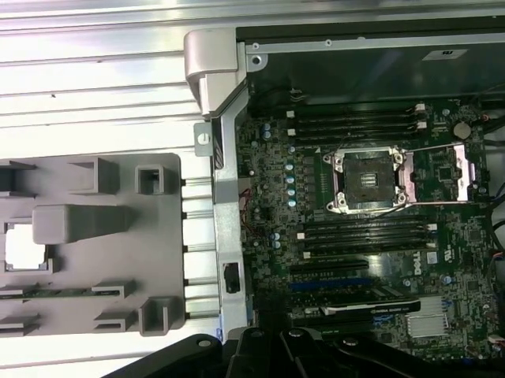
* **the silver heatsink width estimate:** 46 millimetres
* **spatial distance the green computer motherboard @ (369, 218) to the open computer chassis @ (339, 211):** 36 millimetres
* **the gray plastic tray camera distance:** 324 millimetres
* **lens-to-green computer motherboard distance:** 358 millimetres
